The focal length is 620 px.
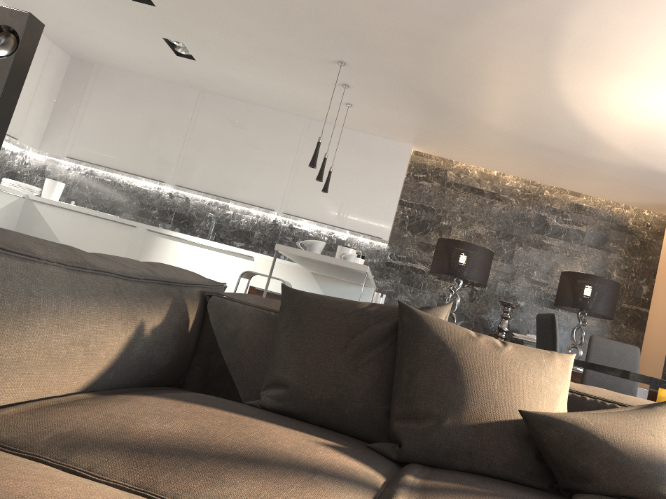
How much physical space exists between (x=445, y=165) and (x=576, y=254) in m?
1.70

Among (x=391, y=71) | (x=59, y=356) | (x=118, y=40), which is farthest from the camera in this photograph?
(x=118, y=40)

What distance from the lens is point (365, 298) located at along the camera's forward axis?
583 centimetres

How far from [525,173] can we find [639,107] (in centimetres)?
225

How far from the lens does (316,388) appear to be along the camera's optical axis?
1.49m

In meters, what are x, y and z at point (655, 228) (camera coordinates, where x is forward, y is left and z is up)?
(6.33, -3.48, 0.22)

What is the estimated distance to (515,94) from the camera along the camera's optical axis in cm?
430

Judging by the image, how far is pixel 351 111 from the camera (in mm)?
5802

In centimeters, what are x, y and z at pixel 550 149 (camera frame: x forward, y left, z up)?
(523, -191, 88)

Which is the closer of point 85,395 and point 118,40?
point 85,395

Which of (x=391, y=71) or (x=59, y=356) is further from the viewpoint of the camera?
(x=391, y=71)

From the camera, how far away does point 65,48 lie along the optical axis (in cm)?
646

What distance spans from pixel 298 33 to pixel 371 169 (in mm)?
2142

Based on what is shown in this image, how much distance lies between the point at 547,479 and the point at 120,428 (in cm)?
87

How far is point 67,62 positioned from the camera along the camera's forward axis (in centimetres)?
669

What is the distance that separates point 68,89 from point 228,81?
1858 millimetres

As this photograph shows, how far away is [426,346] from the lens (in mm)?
1453

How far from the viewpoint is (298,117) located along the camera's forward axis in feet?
21.1

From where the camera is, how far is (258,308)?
70.9 inches

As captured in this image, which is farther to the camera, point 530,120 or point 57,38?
point 57,38

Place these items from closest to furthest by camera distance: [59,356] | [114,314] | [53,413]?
1. [53,413]
2. [59,356]
3. [114,314]

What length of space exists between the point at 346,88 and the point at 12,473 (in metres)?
4.65

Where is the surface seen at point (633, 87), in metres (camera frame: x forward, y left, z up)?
(3.68, -1.89, 1.02)
